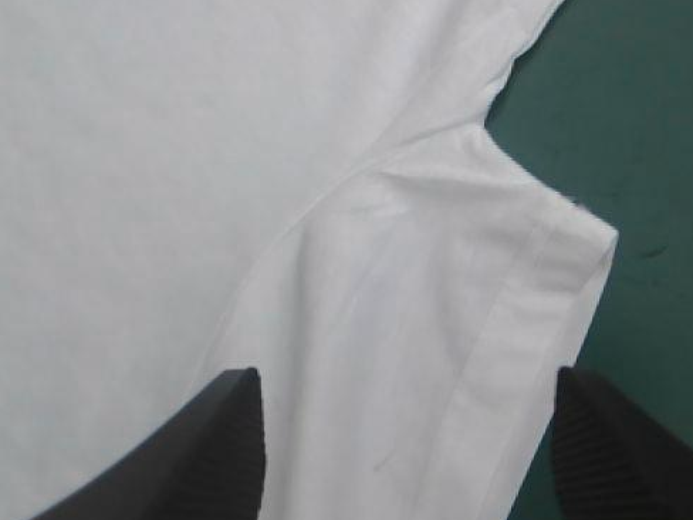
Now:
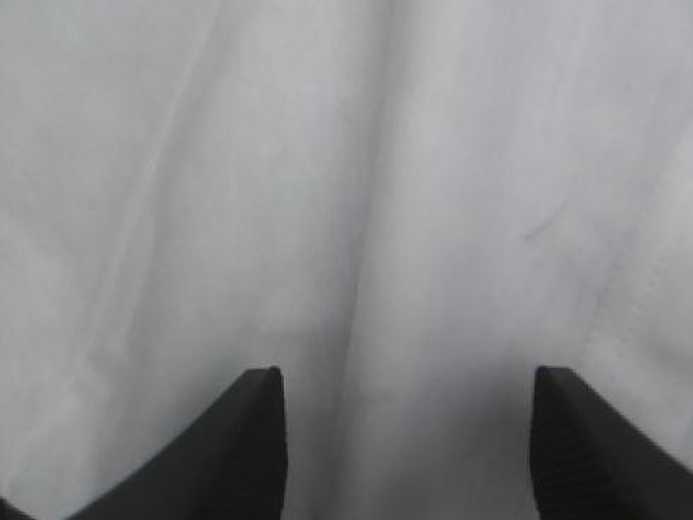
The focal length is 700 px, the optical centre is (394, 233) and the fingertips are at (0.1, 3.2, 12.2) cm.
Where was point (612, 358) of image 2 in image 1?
out of view
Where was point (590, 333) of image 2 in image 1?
out of view
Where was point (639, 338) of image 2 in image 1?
out of view
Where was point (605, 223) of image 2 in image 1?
[414, 459]
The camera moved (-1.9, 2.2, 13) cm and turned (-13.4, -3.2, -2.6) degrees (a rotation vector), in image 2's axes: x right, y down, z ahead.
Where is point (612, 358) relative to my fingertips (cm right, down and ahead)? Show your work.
Same point in image 1: out of view, so can't triangulate
Depth ≈ 12.6 cm
Right of the camera = (x - centre x) × depth / focal length = (612 - 394) × 12.6 / 700 = 3.9 cm
Down from the camera = (y - centre y) × depth / focal length = (358 - 233) × 12.6 / 700 = 2.2 cm
Offset = (right, down, depth) - fingertips = (3.9, 2.2, 12.6) - (0.1, 3.2, 12.2) = (3.8, -1.0, 0.4) cm
Would the fingertips close on that exact spot? maybe
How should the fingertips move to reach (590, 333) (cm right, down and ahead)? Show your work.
Same point in image 1: out of view, so can't triangulate
Depth ≈ 12.7 cm
Right of the camera = (x - centre x) × depth / focal length = (590 - 394) × 12.7 / 700 = 3.6 cm
Down from the camera = (y - centre y) × depth / focal length = (333 - 233) × 12.7 / 700 = 1.8 cm
Offset = (right, down, depth) - fingertips = (3.6, 1.8, 12.7) - (0.1, 3.2, 12.2) = (3.5, -1.4, 0.5) cm
Would the fingertips close on that exact spot? maybe
